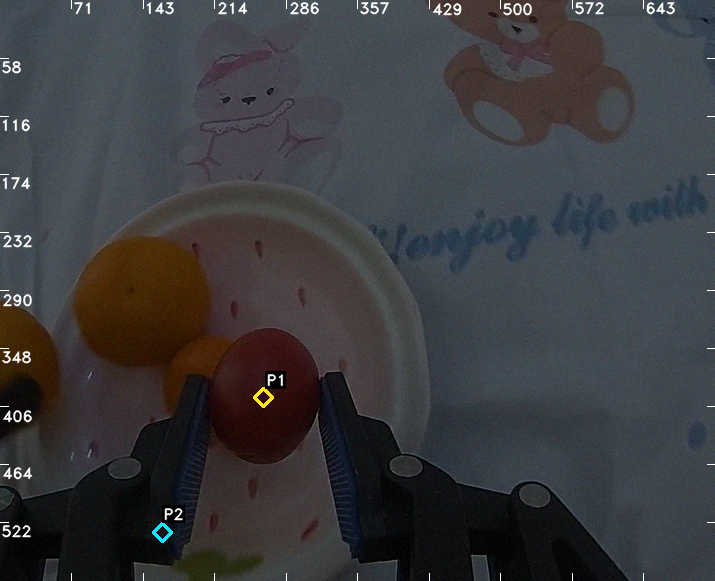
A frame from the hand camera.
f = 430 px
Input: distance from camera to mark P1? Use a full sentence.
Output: Relative to the camera, mark P1 sits at a depth of 10.2 cm.
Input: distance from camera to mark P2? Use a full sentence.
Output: The camera depth at mark P2 is 5.9 cm.
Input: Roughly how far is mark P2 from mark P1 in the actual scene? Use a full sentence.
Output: The vector from mark P2 to mark P1 has a length of 4.6 cm.
